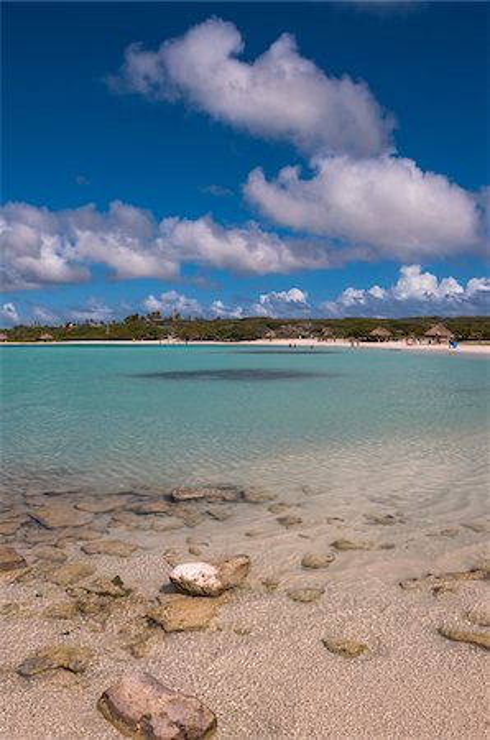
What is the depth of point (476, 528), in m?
8.82
